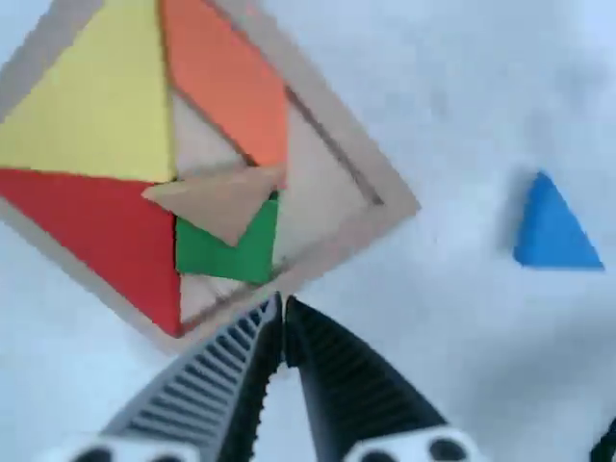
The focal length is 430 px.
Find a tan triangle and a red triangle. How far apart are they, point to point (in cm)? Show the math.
Tan triangle: pixel (216, 200), depth: about 14.9 cm
Red triangle: pixel (92, 226), depth: about 15.5 cm
Offset in the image plane: about 4.6 cm
Depth offset = 15.5 - 14.9 = 0.6 cm
Distance = sqrt(offset in the image plane^2 + depth offset^2) = sqrt(4.6^2 + 0.6^2) = 4.6 cm
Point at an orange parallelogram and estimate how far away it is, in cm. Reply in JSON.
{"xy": [226, 82], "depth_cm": 13.2}
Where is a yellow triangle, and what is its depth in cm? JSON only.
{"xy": [96, 107], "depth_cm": 13.6}
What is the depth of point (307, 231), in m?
0.162
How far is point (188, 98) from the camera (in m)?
0.136
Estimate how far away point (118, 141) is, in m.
0.140
